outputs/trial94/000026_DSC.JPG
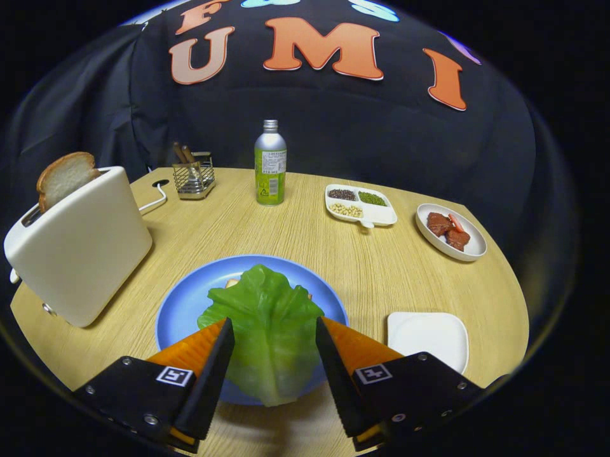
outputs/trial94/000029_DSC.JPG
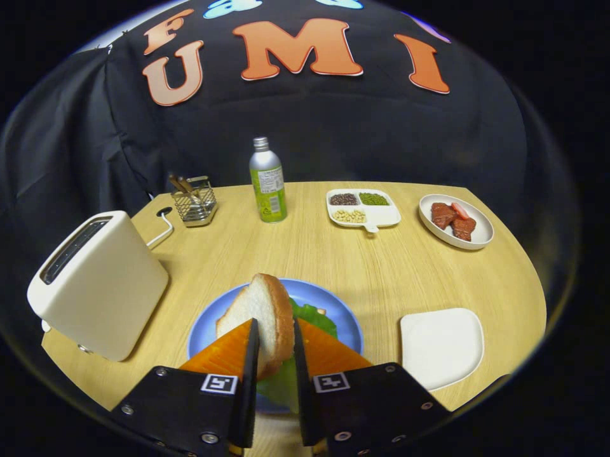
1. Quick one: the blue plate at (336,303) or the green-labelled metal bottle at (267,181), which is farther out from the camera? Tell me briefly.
The green-labelled metal bottle sits farther back.
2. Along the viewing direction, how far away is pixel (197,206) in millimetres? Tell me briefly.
I'd say 445 mm.
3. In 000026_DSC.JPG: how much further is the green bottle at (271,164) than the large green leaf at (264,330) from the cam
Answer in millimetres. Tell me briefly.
It's 244 mm deeper.
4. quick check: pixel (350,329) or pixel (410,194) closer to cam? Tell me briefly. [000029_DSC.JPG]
Pixel (350,329) sits closer.
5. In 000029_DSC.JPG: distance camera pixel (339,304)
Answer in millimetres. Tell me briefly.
242 mm, roughly.
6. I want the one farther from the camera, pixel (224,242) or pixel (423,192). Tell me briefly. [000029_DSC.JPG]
Pixel (423,192), I'd say.
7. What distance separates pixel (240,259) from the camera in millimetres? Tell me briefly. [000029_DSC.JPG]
Somewhere near 363 mm.
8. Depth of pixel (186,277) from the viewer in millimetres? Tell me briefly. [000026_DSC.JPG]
Approximately 205 mm.
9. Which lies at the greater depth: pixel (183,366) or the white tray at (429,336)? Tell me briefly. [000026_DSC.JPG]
The white tray at (429,336) is further.
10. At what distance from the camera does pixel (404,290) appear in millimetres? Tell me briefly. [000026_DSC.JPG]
It's roughly 277 mm from the lens.
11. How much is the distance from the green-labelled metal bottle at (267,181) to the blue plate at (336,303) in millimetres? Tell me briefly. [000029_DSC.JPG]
I get 285 mm.
